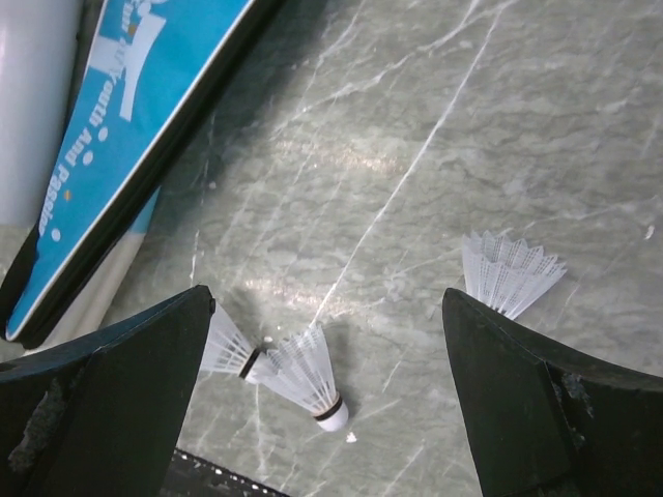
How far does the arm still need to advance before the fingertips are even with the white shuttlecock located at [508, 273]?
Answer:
~9 centimetres
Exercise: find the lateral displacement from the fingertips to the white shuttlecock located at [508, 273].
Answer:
12 centimetres to the right
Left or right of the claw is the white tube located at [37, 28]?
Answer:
Left
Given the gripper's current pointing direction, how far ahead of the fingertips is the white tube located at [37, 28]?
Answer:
~28 centimetres
